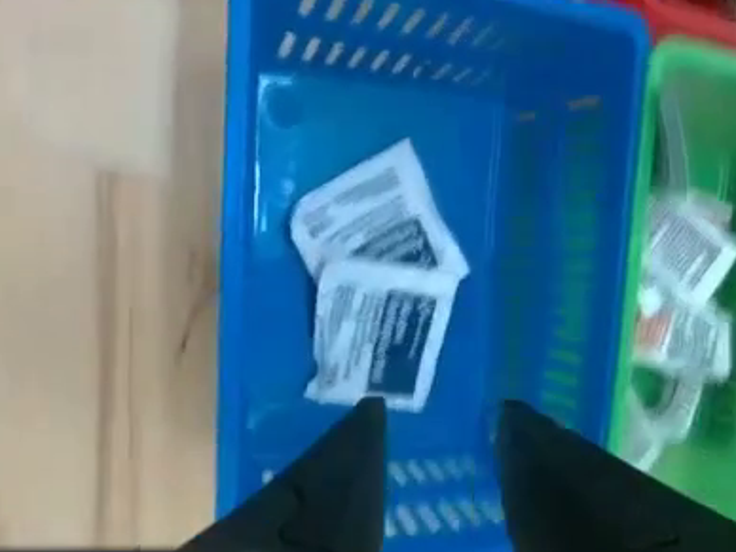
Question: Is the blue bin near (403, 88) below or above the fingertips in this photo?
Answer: above

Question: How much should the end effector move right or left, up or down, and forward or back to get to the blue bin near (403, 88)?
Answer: left by 0.2 inches, up by 2.1 inches and forward by 4.6 inches

